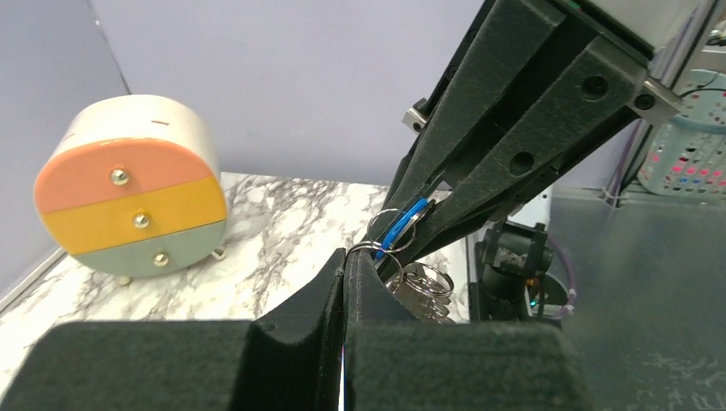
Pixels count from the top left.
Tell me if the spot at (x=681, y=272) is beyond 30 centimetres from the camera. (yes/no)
Yes
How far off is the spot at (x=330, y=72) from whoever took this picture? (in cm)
72 centimetres
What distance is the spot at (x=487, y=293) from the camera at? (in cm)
56 centimetres
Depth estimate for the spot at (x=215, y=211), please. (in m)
0.57 metres
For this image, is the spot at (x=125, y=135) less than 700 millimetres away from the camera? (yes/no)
Yes
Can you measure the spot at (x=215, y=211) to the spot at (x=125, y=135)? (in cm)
16 centimetres
